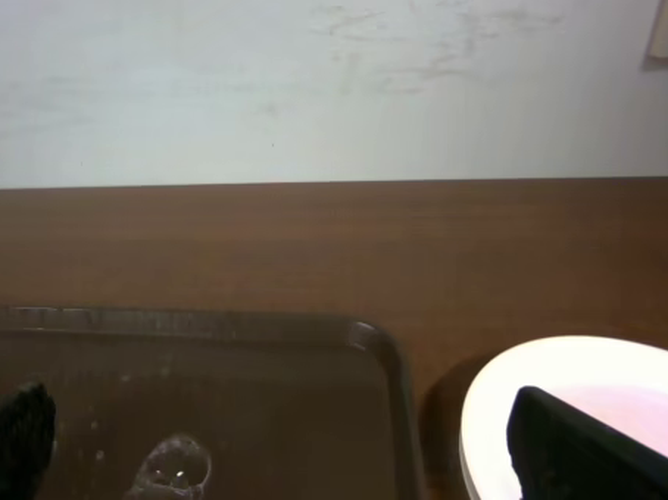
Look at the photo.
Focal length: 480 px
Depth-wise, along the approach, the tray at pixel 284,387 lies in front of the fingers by 7.0 inches.
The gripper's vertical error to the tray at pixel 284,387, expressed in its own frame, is 6.1 inches down.
